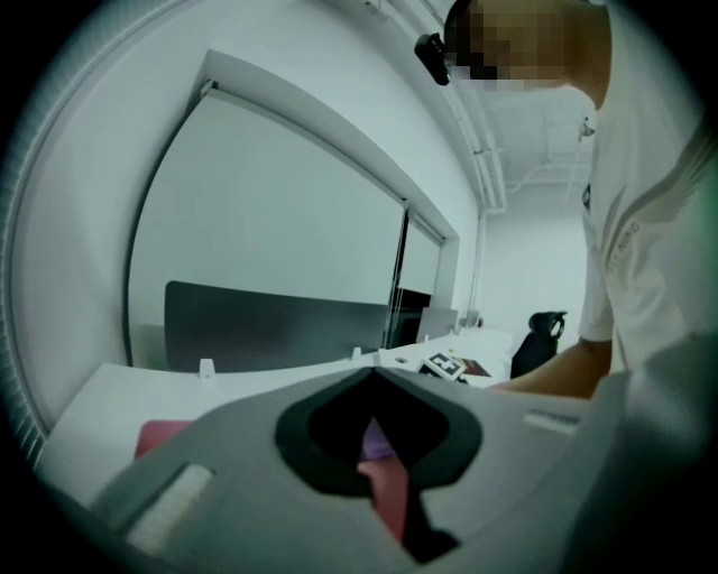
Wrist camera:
At what distance from the camera does the spot at pixel x=288, y=195 appear?
a. 0.95 metres
b. 0.63 metres
b.
What's the depth of the spot at pixel x=463, y=303 in this frame?
a. 2.11 metres
b. 1.32 metres
a.
Between the spot at pixel x=452, y=252 and the spot at pixel x=407, y=167, which is nearer the lens?
a. the spot at pixel x=407, y=167
b. the spot at pixel x=452, y=252
a.
What distance is the spot at pixel x=358, y=222 from the camera at?
a. 0.58 metres
b. 0.91 metres
b.
